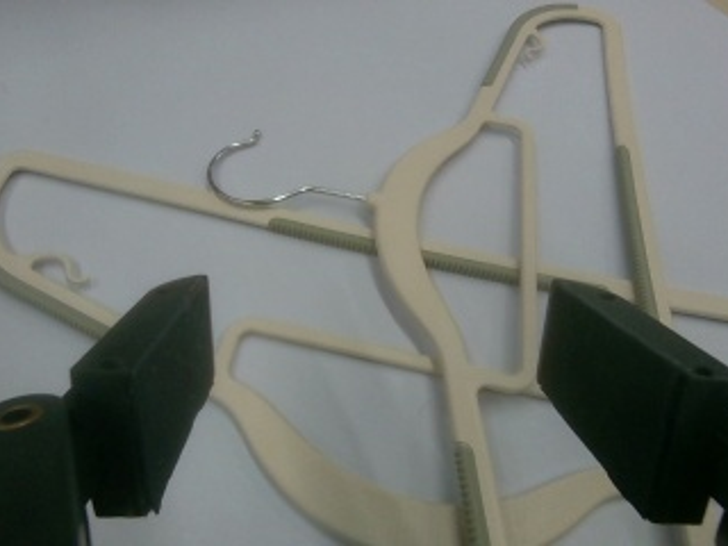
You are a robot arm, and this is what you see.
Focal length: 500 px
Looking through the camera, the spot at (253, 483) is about 163 millimetres away.
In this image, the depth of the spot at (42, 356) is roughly 176 millimetres.
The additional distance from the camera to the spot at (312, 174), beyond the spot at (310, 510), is 84 millimetres.
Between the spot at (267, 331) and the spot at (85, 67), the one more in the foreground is the spot at (267, 331).
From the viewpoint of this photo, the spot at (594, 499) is 174 millimetres away.
